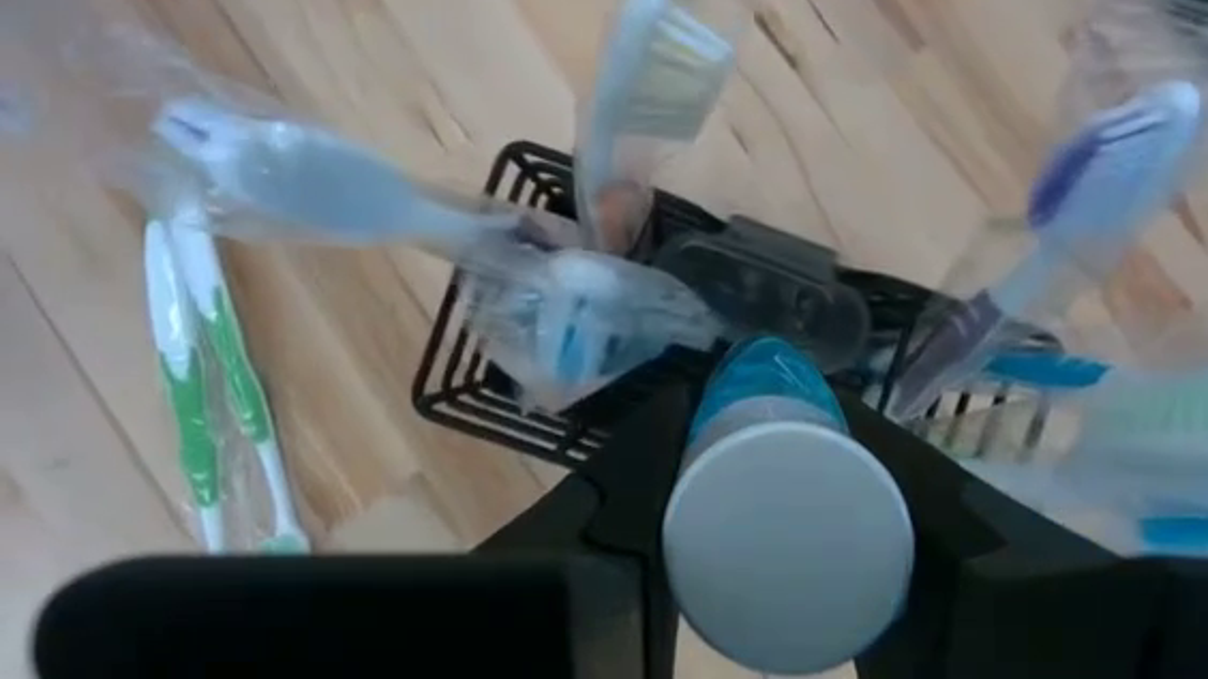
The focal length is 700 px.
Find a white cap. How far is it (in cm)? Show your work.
Position in the image: (787, 532)
Edge pixels: (665, 547), (913, 547)
Apparent size = 913 − 665 = 248 px
Real size ≈ 2.3 cm
Depth = focal length × real size ÷ apparent size = 700 × 2.3 ÷ 248 = 6.5 cm
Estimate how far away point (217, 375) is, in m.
0.266
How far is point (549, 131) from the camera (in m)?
0.278
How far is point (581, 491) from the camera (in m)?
0.071
